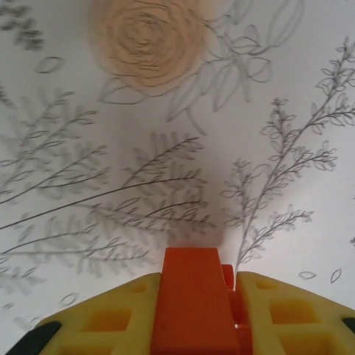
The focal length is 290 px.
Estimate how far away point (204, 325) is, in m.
0.065
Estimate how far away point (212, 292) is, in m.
0.079
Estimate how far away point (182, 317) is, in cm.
6.8
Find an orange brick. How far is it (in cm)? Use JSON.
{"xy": [191, 300], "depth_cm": 7.5}
